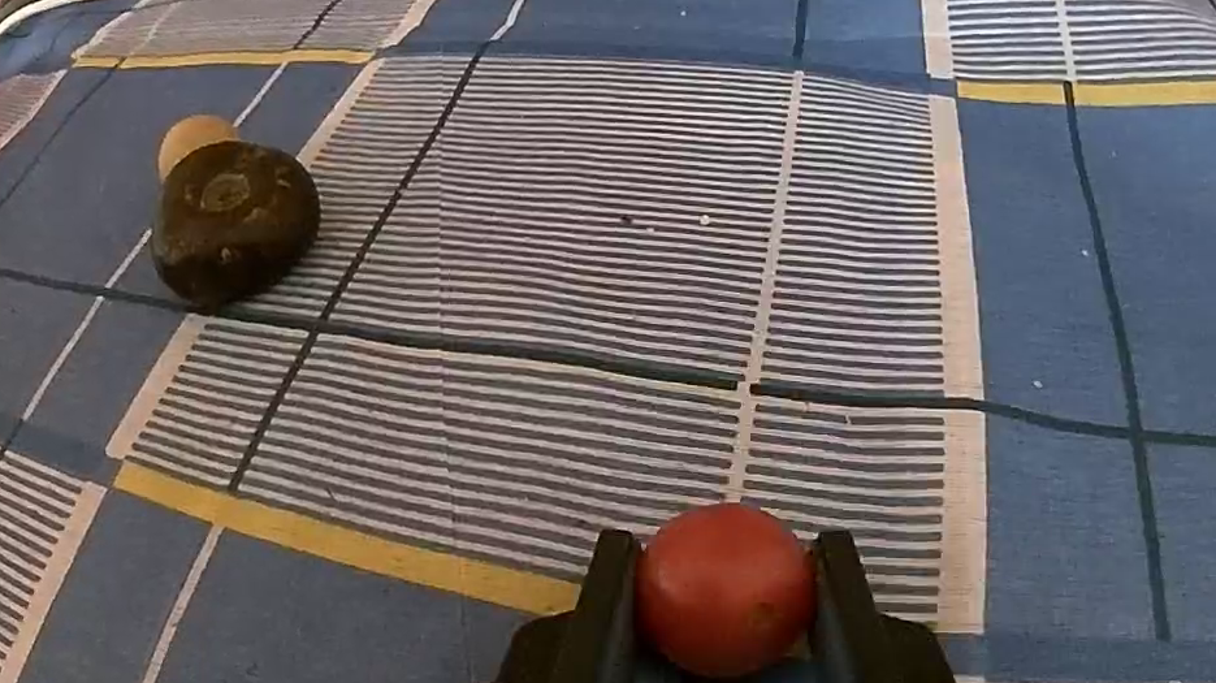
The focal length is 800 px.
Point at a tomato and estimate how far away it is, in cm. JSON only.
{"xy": [722, 587], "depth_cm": 10.5}
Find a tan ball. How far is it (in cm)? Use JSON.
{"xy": [202, 129], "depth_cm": 17.2}
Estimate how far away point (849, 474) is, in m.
0.134
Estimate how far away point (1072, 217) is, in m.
0.175
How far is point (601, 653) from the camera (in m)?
0.088
